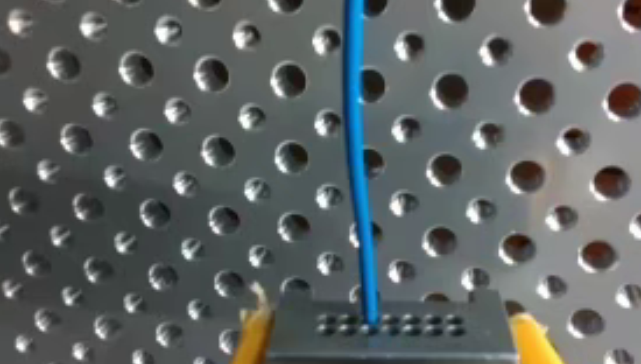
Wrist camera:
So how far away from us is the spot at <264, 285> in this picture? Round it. 8 inches
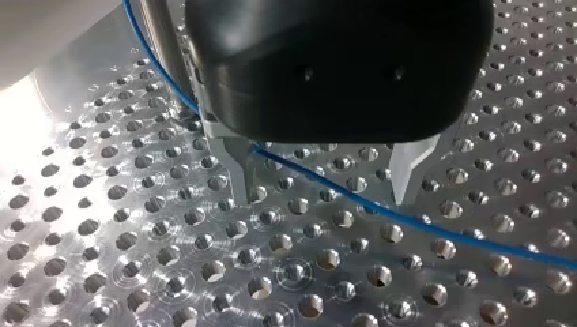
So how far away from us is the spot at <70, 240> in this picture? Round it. 7 inches
